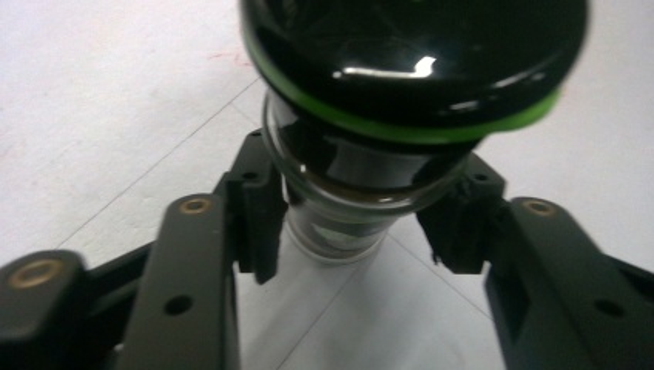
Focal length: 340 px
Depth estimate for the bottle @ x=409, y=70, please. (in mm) approx. 36 mm
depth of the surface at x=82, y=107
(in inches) approx. 6.0 in
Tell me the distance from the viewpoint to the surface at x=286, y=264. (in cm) approx. 13.2 cm
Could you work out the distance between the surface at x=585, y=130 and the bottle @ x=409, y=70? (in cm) approx. 17.4 cm
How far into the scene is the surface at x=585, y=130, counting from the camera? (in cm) approx. 16.3 cm
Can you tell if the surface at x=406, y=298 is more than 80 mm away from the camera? yes
